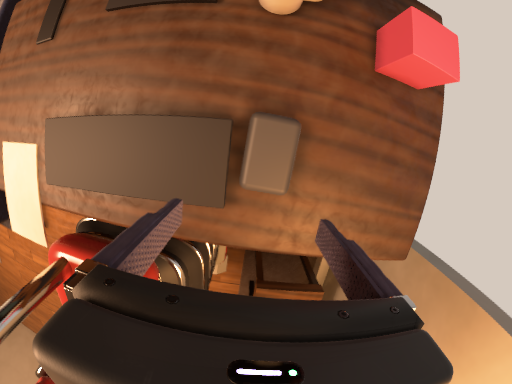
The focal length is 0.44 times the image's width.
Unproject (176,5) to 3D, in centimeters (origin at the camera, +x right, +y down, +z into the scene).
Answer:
(-15.9, -37.4, 32.4)

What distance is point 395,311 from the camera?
0.068 m

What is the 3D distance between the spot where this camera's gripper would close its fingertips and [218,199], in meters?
0.205

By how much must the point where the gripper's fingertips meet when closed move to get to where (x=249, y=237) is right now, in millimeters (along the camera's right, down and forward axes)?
(-8, 63, 238)

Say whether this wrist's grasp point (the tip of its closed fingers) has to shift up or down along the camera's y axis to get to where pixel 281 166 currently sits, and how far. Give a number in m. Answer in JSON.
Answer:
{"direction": "up", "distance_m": 0.071}

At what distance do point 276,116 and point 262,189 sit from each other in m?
0.128

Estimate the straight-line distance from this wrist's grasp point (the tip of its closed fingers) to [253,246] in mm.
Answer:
257

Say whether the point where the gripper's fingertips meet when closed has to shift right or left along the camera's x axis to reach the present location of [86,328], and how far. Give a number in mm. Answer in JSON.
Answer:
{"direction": "left", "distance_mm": 41}

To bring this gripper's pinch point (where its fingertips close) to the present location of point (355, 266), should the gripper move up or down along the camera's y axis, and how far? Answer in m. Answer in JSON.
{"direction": "down", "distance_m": 0.019}

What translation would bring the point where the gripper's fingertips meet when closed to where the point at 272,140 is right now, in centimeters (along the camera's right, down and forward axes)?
(3.2, -11.3, 16.3)

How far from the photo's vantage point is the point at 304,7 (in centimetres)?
33.2

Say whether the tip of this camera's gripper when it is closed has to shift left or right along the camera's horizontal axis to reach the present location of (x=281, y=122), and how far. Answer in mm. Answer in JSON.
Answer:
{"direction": "right", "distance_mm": 47}

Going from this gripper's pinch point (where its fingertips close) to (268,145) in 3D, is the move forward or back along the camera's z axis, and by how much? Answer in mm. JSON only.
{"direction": "forward", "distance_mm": 165}

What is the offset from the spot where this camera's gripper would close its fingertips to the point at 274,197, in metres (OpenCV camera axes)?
(0.040, -0.017, 0.219)

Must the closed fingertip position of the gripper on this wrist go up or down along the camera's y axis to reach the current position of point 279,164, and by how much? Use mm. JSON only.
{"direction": "up", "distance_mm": 74}

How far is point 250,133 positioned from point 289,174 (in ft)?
0.319

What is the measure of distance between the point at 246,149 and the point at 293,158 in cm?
8.2

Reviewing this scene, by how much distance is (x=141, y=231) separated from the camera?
124 millimetres

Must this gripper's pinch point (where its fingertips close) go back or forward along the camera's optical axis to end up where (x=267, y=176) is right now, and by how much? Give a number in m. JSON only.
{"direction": "forward", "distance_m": 0.178}

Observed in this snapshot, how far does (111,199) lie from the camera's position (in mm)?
420
